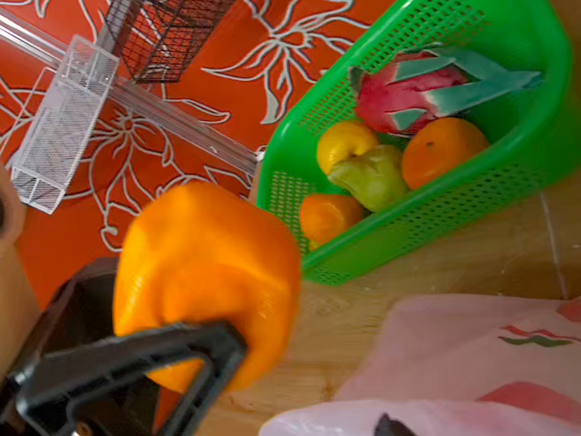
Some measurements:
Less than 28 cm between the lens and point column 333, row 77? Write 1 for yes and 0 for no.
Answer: 0
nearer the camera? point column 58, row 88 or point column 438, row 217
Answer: Point column 438, row 217
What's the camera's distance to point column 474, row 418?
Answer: Roughly 18.6 cm
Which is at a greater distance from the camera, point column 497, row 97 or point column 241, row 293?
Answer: Point column 497, row 97
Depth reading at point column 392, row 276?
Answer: Roughly 53.2 cm
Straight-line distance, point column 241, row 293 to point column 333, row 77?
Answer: Roughly 49.8 cm
